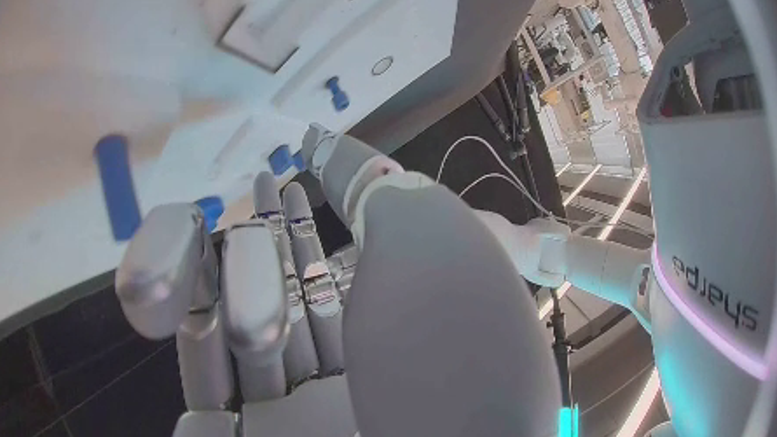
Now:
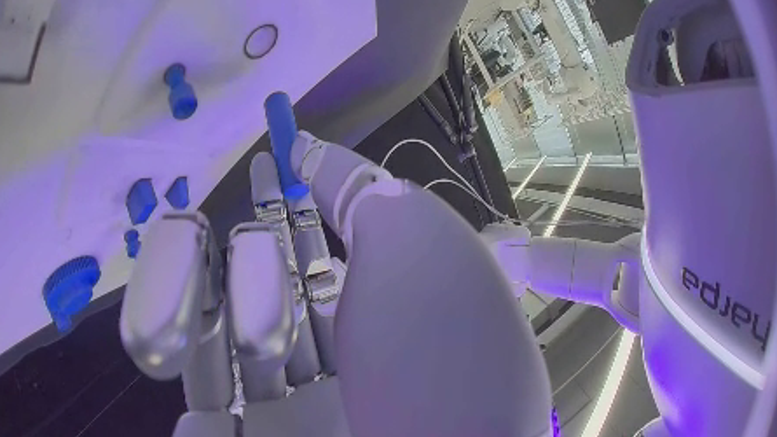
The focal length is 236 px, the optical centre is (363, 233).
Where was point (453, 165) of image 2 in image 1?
[505, 161]
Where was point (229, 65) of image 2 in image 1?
[361, 79]
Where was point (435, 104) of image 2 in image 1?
[491, 102]
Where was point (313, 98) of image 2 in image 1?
[398, 98]
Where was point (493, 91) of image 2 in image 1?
[550, 90]
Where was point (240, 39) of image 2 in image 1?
[371, 65]
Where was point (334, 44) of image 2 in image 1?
[420, 64]
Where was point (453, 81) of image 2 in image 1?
[508, 83]
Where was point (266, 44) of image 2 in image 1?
[384, 67]
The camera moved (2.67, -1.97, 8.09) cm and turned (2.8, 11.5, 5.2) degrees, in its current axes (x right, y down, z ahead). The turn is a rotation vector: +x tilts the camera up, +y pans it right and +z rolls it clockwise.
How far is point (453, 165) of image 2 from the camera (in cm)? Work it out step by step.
In image 1: (505, 161)
Lens distortion: too large to triangulate
Estimated depth ≈ 63.8 cm
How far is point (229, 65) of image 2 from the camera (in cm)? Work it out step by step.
In image 1: (361, 79)
Lens distortion: too large to triangulate
Estimated depth ≈ 11.1 cm
